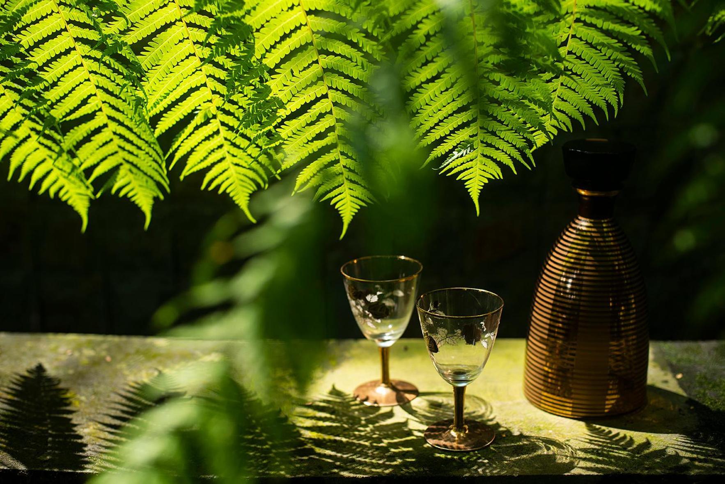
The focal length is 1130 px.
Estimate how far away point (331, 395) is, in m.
1.04
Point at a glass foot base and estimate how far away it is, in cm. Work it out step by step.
Location: (459, 439)
Opposite edges: (423, 435), (494, 436)
Apparent size = √((494 − 423)² + (436 − 435)²) = 71 px
True size ≈ 6.0 cm
Distance from the camera = focal length × true size / apparent size = 1130 × 6.0 / 71 = 95.5 cm
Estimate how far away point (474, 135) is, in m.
0.84
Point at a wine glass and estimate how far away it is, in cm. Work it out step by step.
Location: (460, 356)
Opposite edges: (458, 450), (460, 287)
Apparent size = √((460 − 458)² + (450 − 287)²) = 163 px
True size ≈ 13.3 cm
Distance from the camera = focal length × true size / apparent size = 1130 × 13.3 / 163 = 92.2 cm
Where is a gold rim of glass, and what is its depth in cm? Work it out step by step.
Location: (459, 289)
Opposite edges: (415, 302), (502, 303)
Apparent size = √((502 − 415)² + (303 − 302)²) = 87 px
True size ≈ 7.2 cm
Distance from the camera = focal length × true size / apparent size = 1130 × 7.2 / 87 = 93.5 cm
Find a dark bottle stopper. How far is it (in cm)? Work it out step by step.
Location: (598, 163)
Opposite edges: (564, 161), (632, 164)
Apparent size = √((632 − 564)² + (164 − 161)²) = 68 px
True size ≈ 5.7 cm
Distance from the camera = focal length × true size / apparent size = 1130 × 5.7 / 68 = 94.7 cm
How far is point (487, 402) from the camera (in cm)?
102.5
